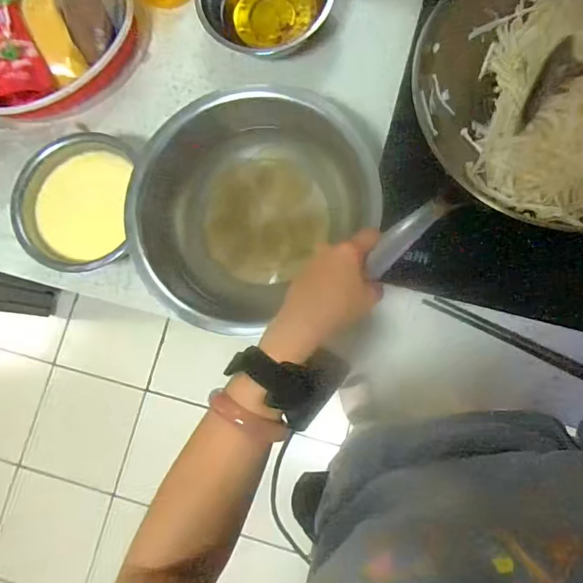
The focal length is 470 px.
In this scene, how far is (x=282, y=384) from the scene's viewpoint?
0.355m

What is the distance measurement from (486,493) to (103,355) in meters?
1.559

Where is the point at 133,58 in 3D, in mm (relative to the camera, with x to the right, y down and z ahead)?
(-210, -319, 656)

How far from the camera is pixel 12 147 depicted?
644 mm

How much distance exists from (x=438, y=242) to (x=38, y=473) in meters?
1.462

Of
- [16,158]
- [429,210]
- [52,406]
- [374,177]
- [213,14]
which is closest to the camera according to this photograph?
[429,210]

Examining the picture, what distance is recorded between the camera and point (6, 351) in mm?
1562

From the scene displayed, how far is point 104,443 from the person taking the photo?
161.8 centimetres

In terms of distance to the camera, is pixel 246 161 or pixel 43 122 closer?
pixel 246 161

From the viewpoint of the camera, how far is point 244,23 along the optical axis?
62.4cm

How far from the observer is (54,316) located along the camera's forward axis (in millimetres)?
1487

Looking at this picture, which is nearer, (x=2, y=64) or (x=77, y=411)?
(x=2, y=64)

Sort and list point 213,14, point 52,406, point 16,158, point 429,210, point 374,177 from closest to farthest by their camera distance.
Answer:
point 429,210
point 374,177
point 213,14
point 16,158
point 52,406

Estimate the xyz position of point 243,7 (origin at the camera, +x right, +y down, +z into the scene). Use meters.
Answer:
(-0.060, -0.381, 0.625)

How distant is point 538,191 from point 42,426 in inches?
61.10

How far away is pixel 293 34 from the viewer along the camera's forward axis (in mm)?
621

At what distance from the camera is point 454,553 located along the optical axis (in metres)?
0.197

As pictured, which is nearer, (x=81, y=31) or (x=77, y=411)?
(x=81, y=31)

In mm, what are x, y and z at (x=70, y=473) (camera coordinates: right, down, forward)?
(-672, 564, 1552)

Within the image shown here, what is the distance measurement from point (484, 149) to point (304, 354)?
303mm

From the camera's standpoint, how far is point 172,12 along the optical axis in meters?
0.652

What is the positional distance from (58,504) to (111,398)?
0.332 meters

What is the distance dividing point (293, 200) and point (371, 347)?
0.213 m
